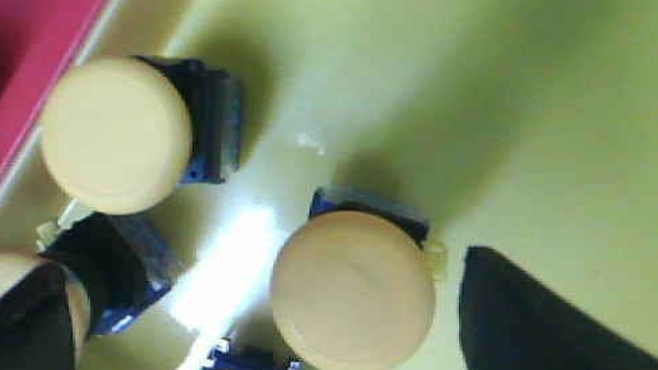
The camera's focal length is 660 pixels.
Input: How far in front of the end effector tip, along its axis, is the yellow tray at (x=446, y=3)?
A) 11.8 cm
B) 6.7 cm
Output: A
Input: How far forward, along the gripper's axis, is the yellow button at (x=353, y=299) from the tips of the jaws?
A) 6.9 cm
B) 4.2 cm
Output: B
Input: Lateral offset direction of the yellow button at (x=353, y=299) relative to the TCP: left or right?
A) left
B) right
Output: B
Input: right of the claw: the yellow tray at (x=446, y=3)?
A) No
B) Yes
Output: B
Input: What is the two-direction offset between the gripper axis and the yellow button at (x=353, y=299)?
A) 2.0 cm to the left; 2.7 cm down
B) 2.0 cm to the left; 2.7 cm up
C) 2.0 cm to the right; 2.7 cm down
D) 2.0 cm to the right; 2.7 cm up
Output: C
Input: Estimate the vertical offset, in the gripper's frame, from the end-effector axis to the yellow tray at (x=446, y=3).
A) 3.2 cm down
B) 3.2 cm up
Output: B
